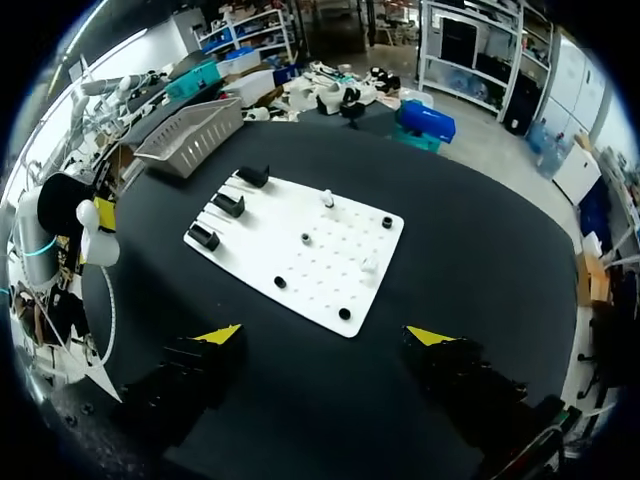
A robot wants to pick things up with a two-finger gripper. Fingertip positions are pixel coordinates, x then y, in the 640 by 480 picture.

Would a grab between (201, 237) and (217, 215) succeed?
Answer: No

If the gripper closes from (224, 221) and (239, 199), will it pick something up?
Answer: Yes

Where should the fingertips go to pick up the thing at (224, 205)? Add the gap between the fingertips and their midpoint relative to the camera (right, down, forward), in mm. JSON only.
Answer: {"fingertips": [[224, 220], [237, 198]], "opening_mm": 40, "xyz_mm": [-140, -63, 290]}

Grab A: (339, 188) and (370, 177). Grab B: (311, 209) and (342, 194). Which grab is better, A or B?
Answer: B

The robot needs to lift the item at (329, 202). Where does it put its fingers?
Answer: [[314, 205], [341, 200]]

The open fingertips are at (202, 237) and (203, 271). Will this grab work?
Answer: No

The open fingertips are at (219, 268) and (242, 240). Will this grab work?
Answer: No

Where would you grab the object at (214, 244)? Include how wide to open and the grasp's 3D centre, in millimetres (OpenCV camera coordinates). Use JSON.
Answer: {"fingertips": [[207, 260], [229, 233]], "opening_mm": 48, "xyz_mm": [-144, -6, 261]}

